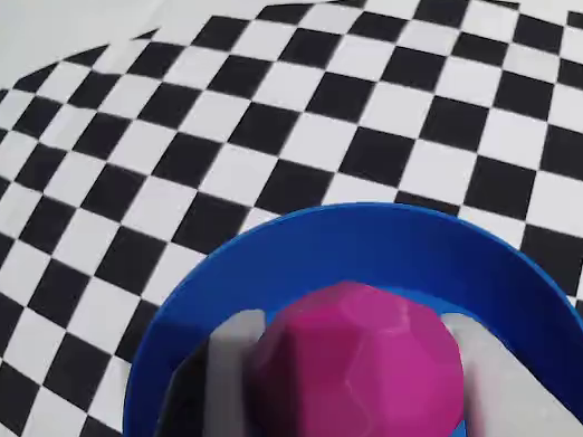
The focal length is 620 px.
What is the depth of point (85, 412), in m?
0.150
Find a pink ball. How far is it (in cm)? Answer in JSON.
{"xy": [356, 369], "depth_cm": 8.3}
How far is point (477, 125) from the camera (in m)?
0.199
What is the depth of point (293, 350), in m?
0.089
